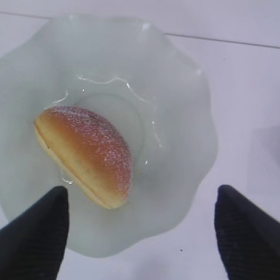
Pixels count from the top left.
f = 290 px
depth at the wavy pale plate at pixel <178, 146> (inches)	11.9
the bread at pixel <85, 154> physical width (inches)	2.3
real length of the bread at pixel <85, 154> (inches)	4.0
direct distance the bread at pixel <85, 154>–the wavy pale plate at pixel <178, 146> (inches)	4.1
